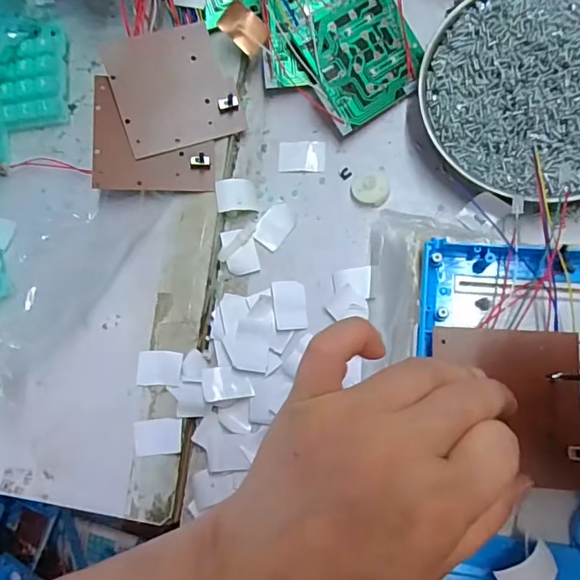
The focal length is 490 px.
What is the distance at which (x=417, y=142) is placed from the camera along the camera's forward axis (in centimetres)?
30.6

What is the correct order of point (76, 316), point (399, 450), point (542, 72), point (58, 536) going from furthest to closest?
point (58, 536) → point (76, 316) → point (542, 72) → point (399, 450)

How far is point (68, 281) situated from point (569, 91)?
0.319 m

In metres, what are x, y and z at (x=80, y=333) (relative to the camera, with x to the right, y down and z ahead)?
(-0.132, 0.028, 0.307)

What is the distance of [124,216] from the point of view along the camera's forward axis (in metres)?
0.317

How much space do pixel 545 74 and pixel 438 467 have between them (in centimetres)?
23.0

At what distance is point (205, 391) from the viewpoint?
285 millimetres

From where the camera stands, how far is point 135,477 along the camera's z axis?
0.285m

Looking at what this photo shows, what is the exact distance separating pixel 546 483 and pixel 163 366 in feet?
0.685

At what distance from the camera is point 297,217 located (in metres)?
0.309

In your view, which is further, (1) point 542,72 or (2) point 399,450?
(1) point 542,72

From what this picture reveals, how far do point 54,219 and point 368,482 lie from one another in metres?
0.268

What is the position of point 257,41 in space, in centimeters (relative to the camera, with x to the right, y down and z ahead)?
(-2.0, -15.4, 30.2)

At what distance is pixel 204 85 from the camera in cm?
30.8

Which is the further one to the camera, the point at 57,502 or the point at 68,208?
the point at 68,208

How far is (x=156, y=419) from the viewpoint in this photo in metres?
0.288

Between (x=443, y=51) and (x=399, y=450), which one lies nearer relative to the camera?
(x=399, y=450)

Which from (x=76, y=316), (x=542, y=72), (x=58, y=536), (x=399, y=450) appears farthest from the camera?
(x=58, y=536)

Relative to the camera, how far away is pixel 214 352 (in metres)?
0.300

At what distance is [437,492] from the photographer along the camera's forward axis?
0.547ft

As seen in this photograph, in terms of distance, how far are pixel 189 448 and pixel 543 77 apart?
0.972 ft

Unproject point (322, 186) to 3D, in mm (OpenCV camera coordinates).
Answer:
(21, -66, 310)
